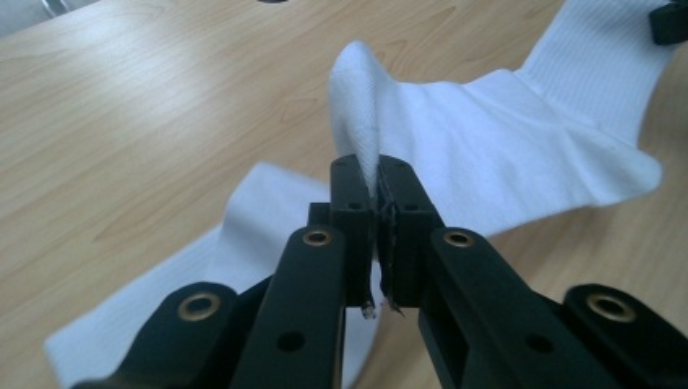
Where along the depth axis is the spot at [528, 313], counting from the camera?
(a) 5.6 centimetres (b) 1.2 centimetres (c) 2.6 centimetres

a

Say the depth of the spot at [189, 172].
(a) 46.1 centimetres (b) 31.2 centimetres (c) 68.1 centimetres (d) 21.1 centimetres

d

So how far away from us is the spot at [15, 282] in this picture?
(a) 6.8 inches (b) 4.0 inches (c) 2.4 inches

a

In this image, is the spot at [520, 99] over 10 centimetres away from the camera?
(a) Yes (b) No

a

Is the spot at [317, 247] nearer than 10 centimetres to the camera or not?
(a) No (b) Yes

b

